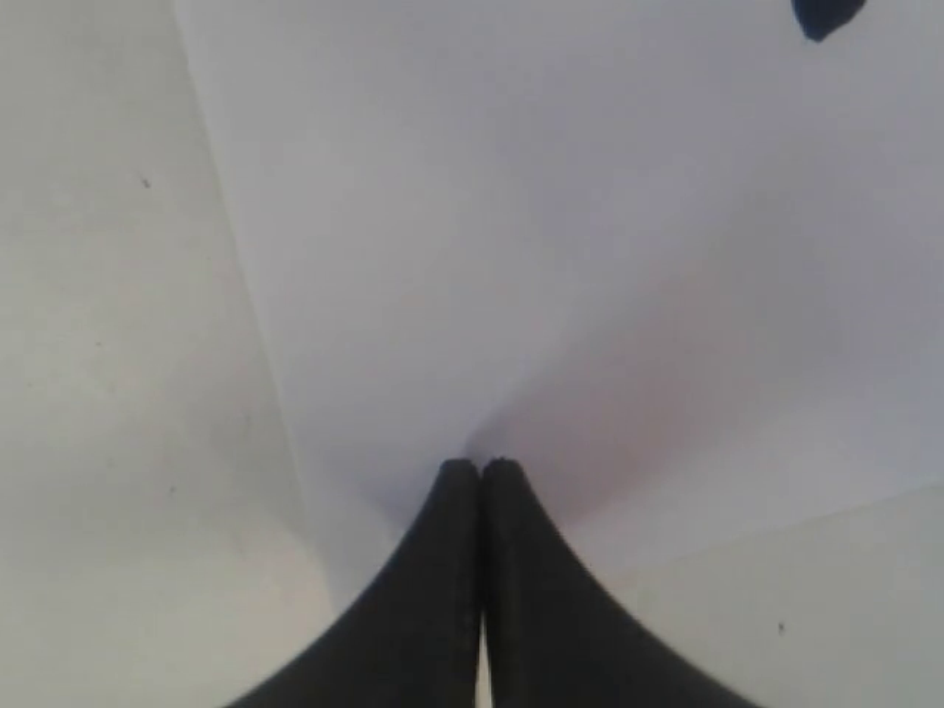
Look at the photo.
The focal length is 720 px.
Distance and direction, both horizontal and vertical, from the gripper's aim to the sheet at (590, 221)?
19 mm right / 45 mm up
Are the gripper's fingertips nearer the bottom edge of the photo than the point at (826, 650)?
no
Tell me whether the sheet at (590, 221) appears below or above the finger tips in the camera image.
above
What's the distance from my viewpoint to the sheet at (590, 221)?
roughly 123 mm
